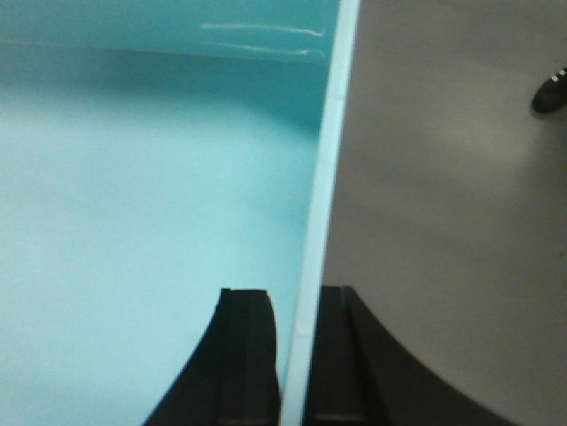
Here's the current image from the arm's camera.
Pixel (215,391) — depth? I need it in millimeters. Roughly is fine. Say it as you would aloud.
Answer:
seventy-six millimetres
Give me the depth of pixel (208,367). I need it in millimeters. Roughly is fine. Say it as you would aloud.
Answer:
eighty-three millimetres
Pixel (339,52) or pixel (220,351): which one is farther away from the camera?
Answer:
pixel (339,52)
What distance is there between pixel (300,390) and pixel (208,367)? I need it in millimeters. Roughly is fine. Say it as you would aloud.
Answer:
eighteen millimetres
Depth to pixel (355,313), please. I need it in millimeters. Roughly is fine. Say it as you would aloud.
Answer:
ninety-eight millimetres
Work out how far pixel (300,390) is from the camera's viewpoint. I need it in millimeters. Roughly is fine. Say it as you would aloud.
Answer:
eighty-one millimetres
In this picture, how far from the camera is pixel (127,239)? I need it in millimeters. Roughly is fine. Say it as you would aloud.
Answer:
one hundred ninety-six millimetres
